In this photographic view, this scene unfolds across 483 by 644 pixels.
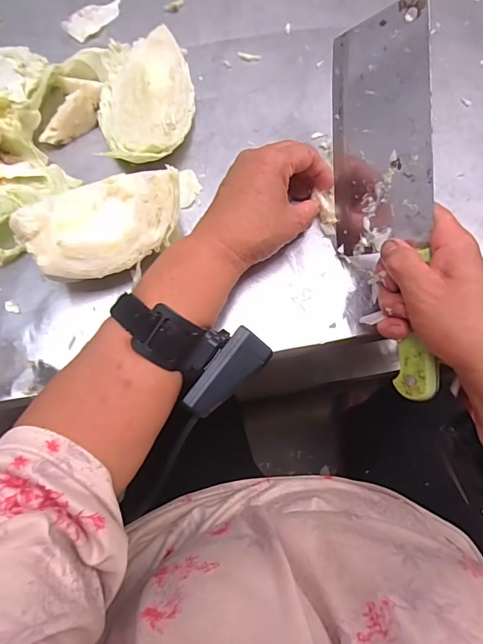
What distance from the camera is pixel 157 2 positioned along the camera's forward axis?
0.50 metres

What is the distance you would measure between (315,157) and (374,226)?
0.07 m

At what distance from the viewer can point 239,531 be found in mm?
341

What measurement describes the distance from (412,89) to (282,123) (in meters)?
0.16

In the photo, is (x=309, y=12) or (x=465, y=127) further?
(x=309, y=12)

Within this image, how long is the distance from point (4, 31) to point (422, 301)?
1.746 ft

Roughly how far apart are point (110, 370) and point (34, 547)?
10.2cm

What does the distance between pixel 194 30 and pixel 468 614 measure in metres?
0.58

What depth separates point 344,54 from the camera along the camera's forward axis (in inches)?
13.80

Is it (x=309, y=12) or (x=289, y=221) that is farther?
(x=309, y=12)

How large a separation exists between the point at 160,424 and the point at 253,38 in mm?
442

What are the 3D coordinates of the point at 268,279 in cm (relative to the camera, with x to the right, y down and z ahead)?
(2.3, -3.7, 36.5)

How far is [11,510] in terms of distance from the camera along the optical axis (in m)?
0.23

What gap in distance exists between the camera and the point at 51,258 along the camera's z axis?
31.3 centimetres

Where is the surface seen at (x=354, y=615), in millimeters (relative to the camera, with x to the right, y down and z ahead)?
(68, 175, 257)

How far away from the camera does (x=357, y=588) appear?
27.6cm

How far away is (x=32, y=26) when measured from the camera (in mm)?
482

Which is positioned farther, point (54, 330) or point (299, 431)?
point (299, 431)

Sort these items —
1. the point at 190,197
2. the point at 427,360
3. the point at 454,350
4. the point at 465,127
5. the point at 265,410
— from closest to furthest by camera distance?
1. the point at 454,350
2. the point at 427,360
3. the point at 190,197
4. the point at 465,127
5. the point at 265,410

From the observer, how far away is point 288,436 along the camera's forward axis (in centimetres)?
106.5

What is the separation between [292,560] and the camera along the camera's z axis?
0.31m

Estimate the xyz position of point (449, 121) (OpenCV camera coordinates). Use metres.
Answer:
(0.214, -0.206, 0.441)

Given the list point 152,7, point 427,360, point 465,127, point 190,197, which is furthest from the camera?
point 152,7
